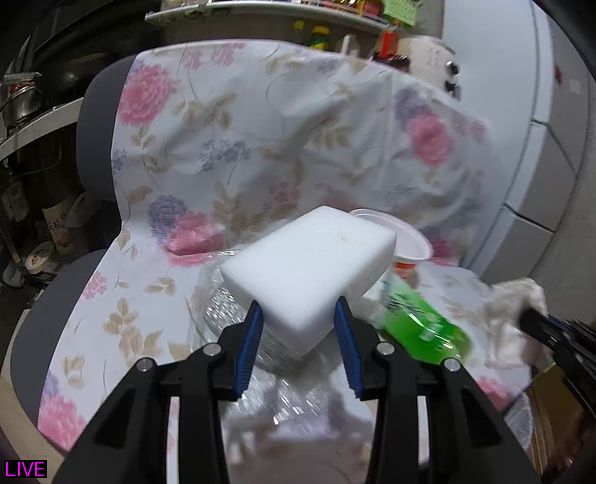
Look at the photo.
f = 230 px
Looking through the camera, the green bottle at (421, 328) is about 21.1 cm away.
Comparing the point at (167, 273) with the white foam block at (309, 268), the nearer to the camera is the white foam block at (309, 268).
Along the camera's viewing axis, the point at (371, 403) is 18.5 cm out.
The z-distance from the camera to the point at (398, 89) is 29.8 cm.
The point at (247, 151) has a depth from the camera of 29.4 cm.
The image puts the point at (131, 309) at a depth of 23.8 cm.
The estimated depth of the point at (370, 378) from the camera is 6.5 cm.
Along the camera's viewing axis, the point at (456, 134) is 33.2 cm out.
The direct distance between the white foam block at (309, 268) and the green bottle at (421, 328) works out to 17.1 cm.
